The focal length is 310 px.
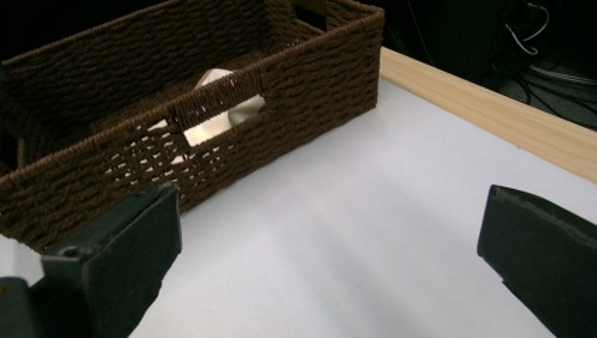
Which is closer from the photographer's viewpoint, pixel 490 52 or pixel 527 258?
pixel 527 258

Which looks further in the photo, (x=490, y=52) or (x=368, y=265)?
(x=490, y=52)

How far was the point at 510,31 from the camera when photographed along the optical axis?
1.194 meters

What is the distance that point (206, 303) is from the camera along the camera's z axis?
0.256 meters

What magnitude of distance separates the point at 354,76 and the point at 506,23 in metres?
1.170

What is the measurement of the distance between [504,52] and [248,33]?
1.260m

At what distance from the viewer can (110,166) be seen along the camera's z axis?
0.246 m

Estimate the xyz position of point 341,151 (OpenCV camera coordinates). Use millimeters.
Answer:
(49, -20, 349)

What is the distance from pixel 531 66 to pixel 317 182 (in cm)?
160.4

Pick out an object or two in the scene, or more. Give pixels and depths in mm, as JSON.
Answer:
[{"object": "basket wall", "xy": [282, 90], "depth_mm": 296}]

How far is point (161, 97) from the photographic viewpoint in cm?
47.7

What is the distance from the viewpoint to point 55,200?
23.7 cm

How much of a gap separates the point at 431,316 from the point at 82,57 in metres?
0.495

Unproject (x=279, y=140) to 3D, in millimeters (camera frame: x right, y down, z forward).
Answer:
(-20, -31, 333)

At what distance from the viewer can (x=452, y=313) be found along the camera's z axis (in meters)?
0.222

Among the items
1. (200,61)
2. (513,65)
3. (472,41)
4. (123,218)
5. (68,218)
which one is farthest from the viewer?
(513,65)

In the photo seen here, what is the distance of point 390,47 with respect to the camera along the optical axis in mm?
1385

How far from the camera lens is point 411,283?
0.240 metres
